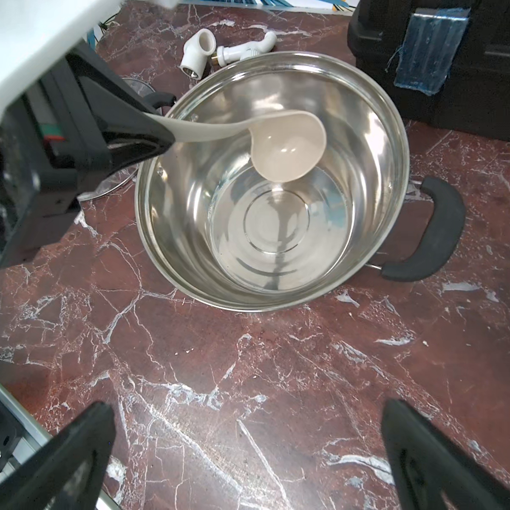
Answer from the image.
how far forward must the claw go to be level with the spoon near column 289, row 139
About 0.288 m, forward only.
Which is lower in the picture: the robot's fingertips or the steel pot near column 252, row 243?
In the picture, the robot's fingertips appear lower than the steel pot near column 252, row 243.
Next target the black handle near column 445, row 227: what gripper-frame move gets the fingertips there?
It's 0.143 m to the right, 0.010 m up and 0.130 m forward.
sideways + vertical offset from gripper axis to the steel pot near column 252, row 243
Aligning the claw with the steel pot near column 252, row 243 in the tool frame takes 0.009 m to the right and 0.072 m down.
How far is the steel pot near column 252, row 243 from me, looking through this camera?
Close to 0.376 m.
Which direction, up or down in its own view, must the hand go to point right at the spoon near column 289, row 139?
Move the hand up.
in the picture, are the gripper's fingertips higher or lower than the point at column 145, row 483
In the picture, the gripper's fingertips appear higher than the point at column 145, row 483.
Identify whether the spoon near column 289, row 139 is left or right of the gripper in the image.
Right, no doubt.
